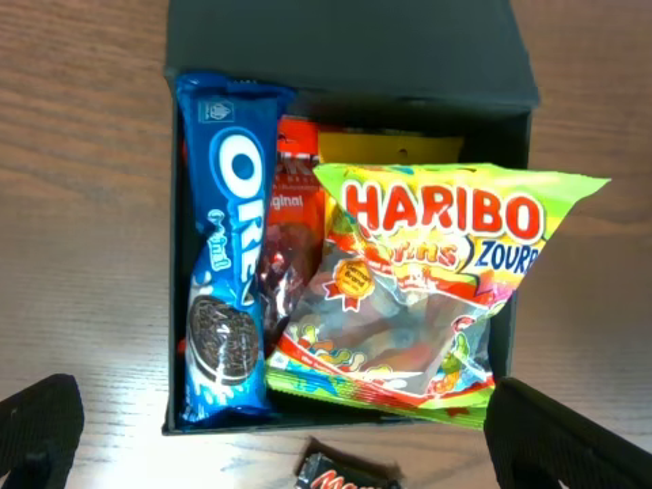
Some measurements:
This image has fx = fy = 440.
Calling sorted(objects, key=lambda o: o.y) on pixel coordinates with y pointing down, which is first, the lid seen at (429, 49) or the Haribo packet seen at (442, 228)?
The lid

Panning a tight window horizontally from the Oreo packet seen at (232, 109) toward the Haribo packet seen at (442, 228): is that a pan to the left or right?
Right

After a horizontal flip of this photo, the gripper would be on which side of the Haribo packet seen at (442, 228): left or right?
Right

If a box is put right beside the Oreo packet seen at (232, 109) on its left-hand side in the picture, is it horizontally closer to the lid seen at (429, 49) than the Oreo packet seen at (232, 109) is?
No

